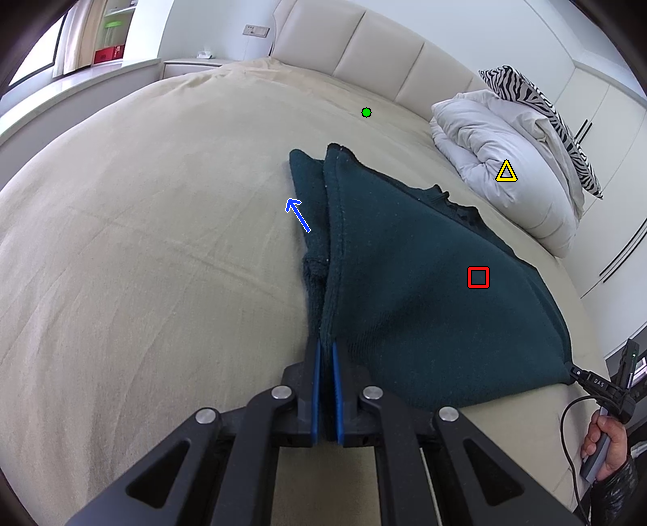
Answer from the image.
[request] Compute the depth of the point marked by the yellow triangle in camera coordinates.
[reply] The camera is 45 cm from the point marked by the yellow triangle.
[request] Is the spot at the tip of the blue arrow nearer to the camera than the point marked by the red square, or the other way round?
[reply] The spot at the tip of the blue arrow.
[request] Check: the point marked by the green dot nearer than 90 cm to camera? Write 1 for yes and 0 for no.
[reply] 1
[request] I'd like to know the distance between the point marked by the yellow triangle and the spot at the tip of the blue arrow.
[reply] Somewhere around 60 cm.
